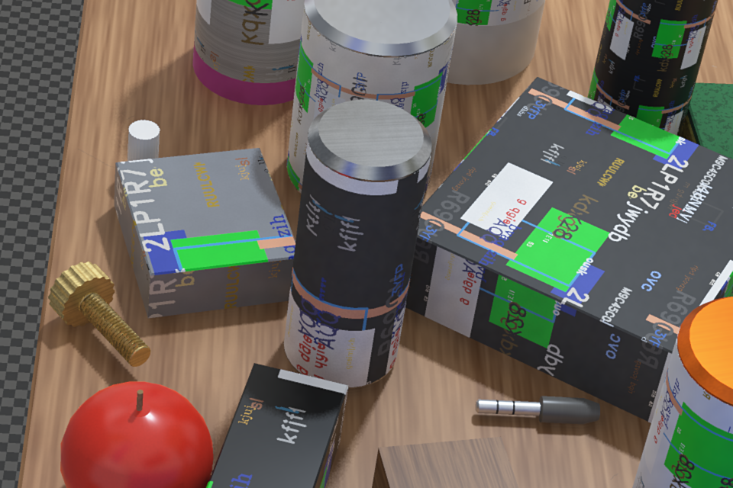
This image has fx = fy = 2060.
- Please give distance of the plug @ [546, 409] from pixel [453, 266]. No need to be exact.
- ~3 in.
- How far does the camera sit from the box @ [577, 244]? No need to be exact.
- ~38 in.
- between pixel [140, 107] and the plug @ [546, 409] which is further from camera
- Pixel [140, 107].
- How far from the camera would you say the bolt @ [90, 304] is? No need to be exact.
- ~37 in.
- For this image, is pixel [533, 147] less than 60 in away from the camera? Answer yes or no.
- Yes.
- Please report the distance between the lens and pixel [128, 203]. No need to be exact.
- ~39 in.
